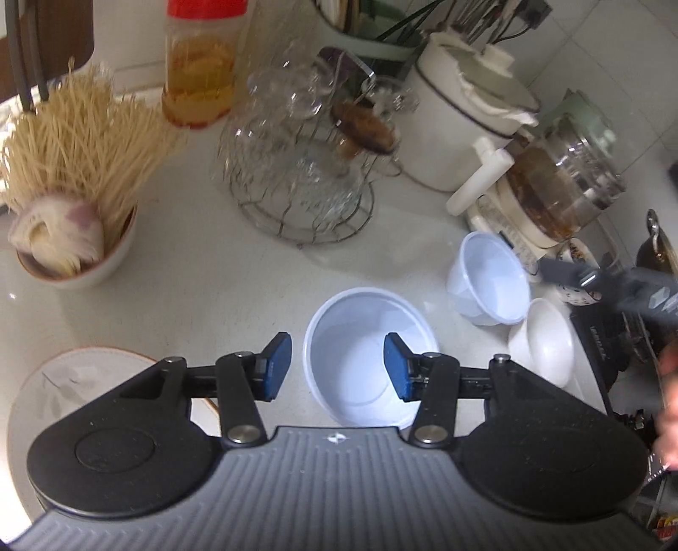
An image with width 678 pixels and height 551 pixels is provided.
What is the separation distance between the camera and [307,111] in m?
0.22

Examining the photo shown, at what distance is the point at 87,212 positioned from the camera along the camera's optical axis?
0.16 metres

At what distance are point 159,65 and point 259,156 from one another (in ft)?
0.89

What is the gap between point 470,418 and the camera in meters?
0.29

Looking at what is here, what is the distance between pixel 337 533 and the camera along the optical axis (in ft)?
0.12

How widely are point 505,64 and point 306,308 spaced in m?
0.38

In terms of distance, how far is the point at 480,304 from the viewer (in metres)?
0.31

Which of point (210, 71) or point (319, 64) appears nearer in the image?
point (319, 64)

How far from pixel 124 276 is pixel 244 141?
0.520 feet

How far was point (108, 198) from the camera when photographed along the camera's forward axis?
0.592ft

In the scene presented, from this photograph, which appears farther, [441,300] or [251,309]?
[441,300]

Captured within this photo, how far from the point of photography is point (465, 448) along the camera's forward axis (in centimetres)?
5.3

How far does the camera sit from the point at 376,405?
0.871ft

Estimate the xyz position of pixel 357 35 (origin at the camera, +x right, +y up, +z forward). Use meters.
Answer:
(0.024, 0.286, 0.319)

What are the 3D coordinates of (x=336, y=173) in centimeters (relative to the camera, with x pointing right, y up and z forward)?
(-0.1, 7.4, 25.0)

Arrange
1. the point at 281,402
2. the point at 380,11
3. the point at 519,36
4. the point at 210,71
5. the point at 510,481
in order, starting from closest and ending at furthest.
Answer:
the point at 510,481
the point at 281,402
the point at 210,71
the point at 380,11
the point at 519,36

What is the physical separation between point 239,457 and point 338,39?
0.40 meters

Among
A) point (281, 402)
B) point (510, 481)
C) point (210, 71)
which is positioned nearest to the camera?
point (510, 481)

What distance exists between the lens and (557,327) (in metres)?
0.36

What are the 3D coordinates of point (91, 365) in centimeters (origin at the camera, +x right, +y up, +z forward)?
(-16.8, -6.8, 15.9)

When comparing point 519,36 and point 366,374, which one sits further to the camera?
point 519,36

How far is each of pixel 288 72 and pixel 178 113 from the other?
18.4 cm

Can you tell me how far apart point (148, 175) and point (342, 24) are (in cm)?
28.1
